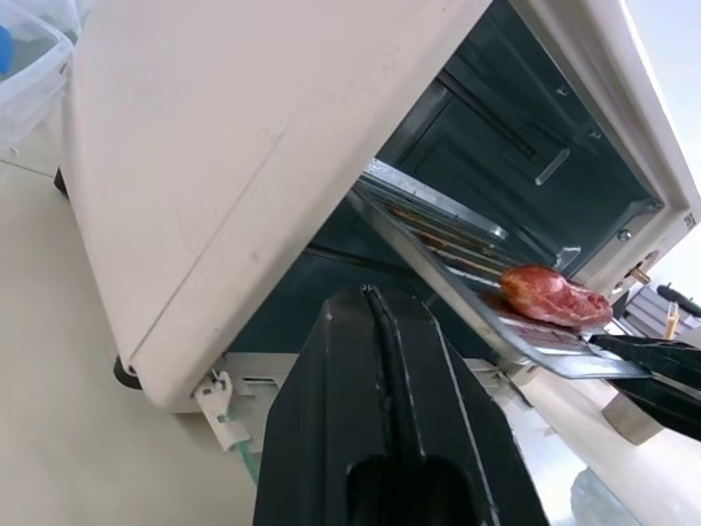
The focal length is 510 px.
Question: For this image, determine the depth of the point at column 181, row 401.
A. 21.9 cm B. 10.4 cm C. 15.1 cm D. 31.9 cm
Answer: C

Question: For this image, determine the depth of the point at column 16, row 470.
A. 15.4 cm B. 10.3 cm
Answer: A

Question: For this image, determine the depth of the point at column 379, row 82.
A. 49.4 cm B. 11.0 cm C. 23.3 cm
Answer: B

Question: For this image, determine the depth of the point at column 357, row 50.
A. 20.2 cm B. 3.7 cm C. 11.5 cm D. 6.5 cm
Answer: C

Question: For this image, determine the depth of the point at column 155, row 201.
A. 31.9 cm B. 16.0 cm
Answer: B

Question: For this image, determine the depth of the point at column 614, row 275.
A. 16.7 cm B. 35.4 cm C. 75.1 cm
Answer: B

